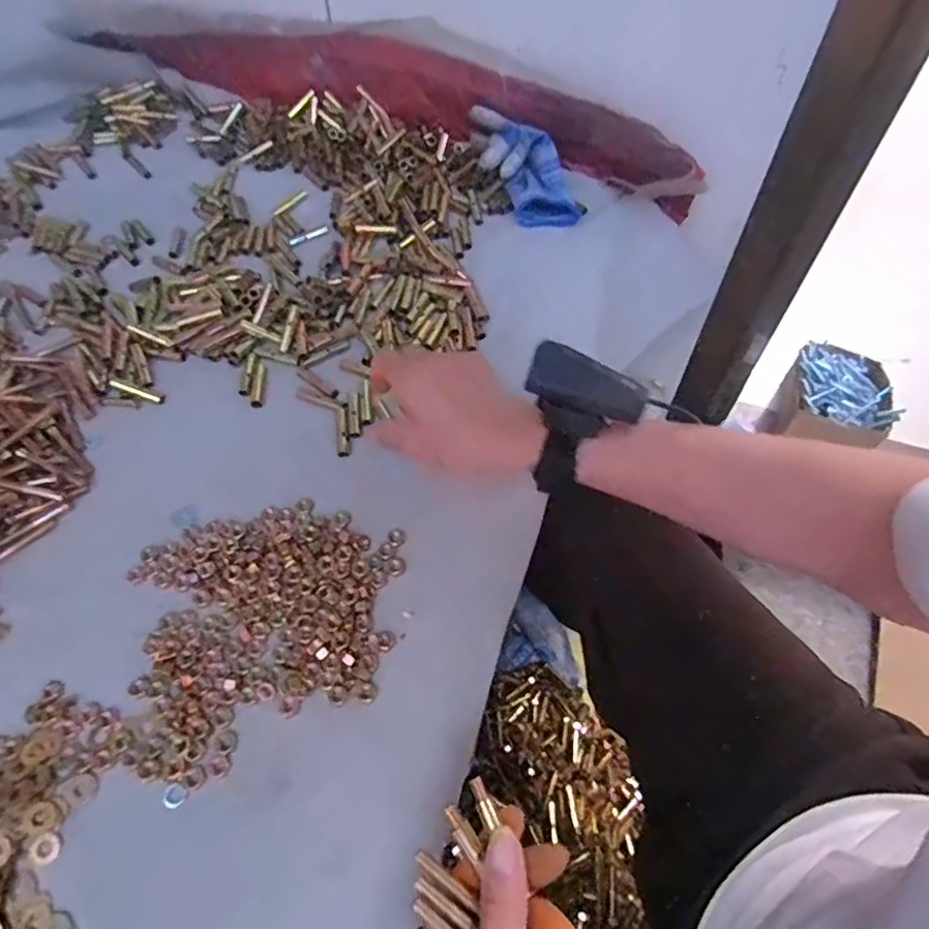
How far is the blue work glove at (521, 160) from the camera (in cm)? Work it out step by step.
Edges: (481, 106), (560, 228)
Actual size: about 15.7 cm
Size in pixels = sqrt((560 - 481)^2 + (228 - 106)^2) = 145 px
Focal length: about 600 px
Depth = focal length * actual size / size in pixels = 600 * 15.7 / 145 = 65.0 cm
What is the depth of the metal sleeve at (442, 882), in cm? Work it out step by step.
Edges: (416, 855), (477, 911)
Actual size: about 4.0 cm
Size in pixels = sqrt((477 - 416)^2 + (911 - 855)^2) = 83 px
Depth = focal length * actual size / size in pixels = 600 * 4.0 / 83 = 28.9 cm
